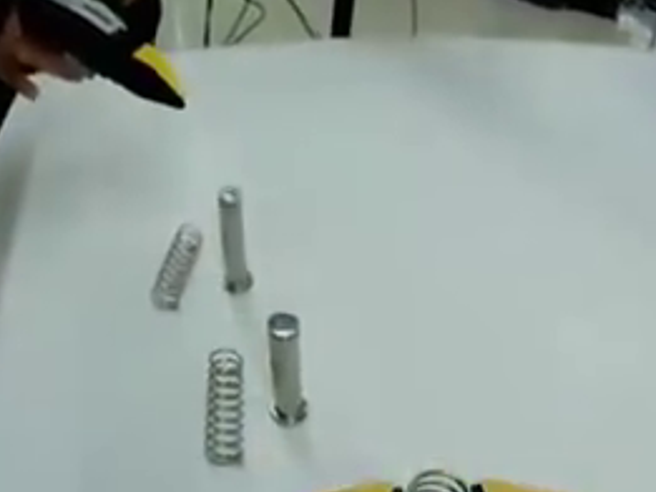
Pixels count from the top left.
range to the surface at (209, 189) ... 14 in
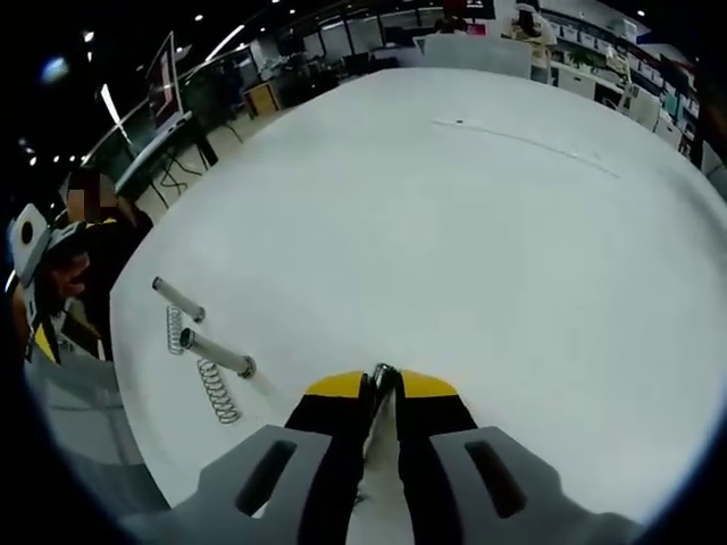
range to the surface at (577, 309) ... 5 in
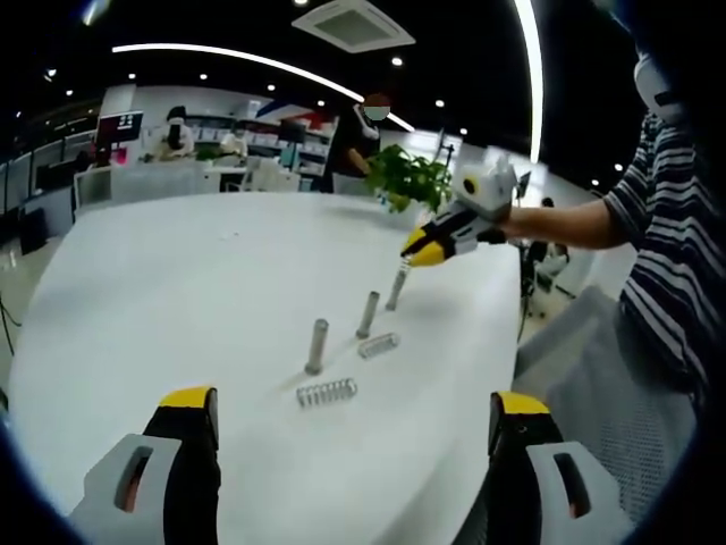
range to the surface at (487, 460) ... 6 in
